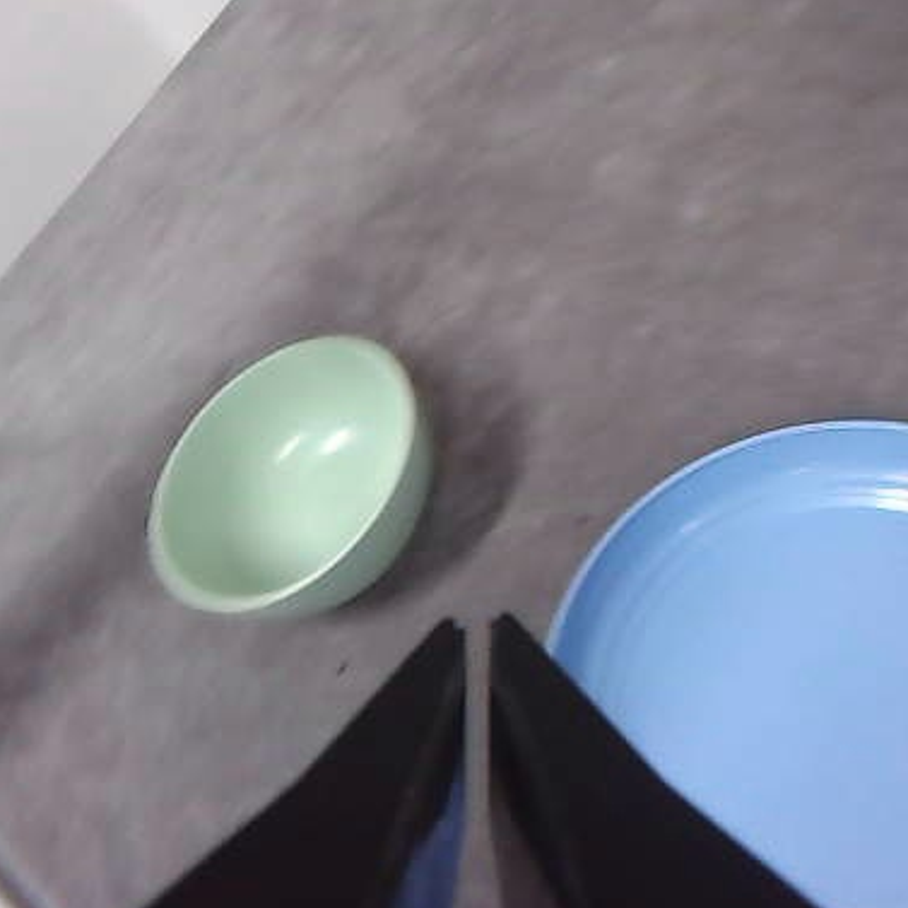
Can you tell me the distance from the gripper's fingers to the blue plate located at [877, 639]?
About 0.280 metres straight-line.
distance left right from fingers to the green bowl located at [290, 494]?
Roughly 0.089 metres to the left for the green bowl located at [290, 494].
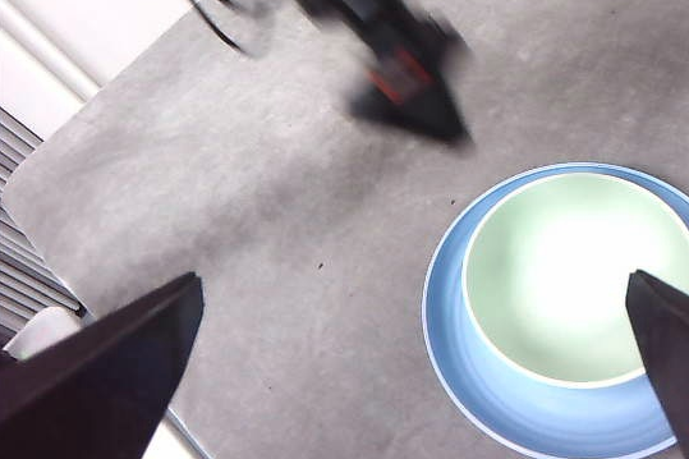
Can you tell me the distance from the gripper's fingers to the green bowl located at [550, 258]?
About 0.303 metres straight-line.
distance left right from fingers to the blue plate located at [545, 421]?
Roughly 0.078 metres to the right for the blue plate located at [545, 421].
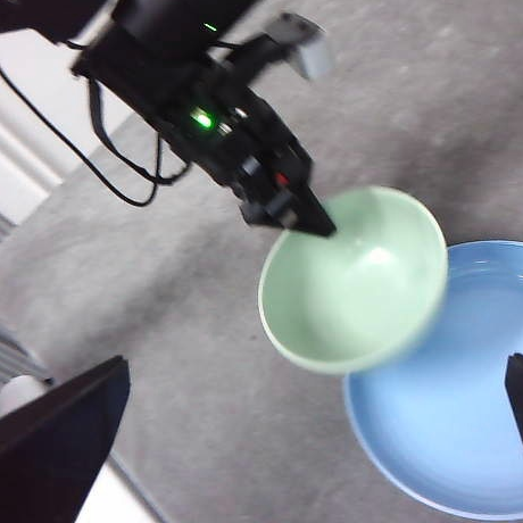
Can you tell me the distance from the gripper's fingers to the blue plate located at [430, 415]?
About 0.271 metres straight-line.
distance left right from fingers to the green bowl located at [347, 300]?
Roughly 0.023 metres to the right for the green bowl located at [347, 300].
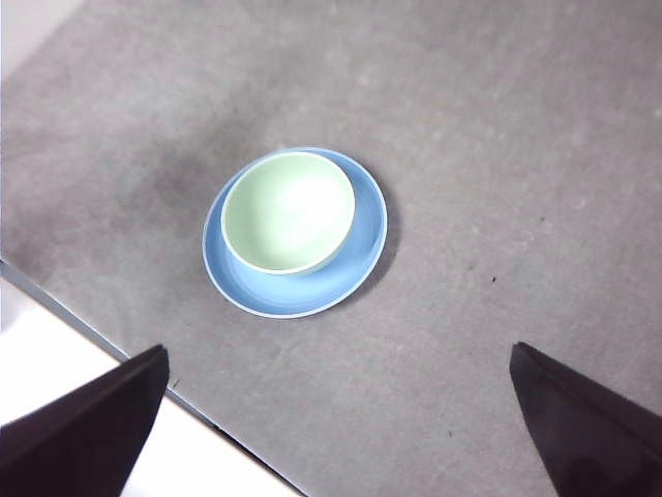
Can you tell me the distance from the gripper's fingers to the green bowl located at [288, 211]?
About 0.401 metres straight-line.
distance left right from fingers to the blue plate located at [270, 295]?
Roughly 0.071 metres to the left for the blue plate located at [270, 295].
